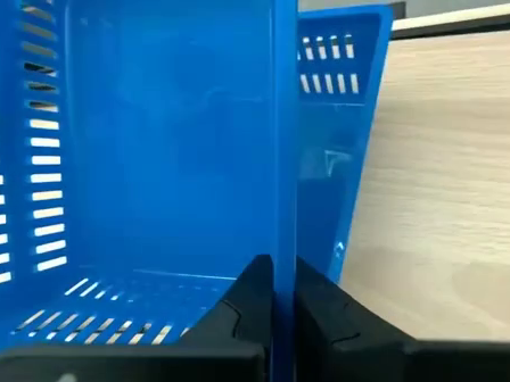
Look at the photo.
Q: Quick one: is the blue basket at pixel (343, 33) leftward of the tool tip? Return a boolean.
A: False
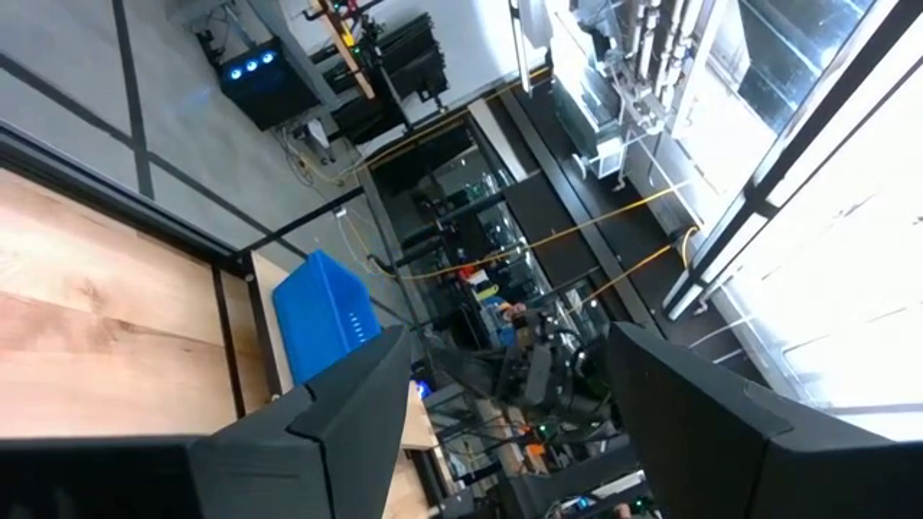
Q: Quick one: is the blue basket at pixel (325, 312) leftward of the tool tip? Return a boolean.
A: True
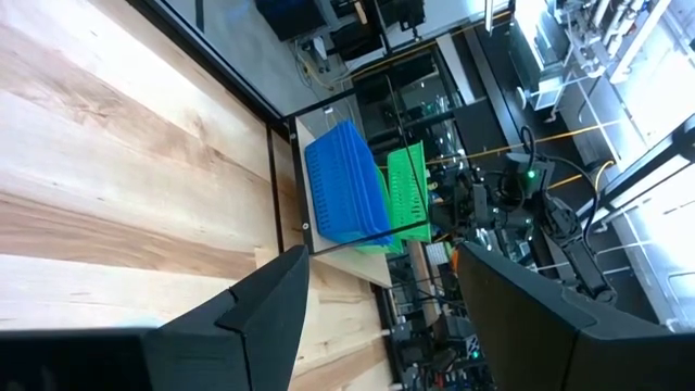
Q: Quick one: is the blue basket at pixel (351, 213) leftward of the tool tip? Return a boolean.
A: True
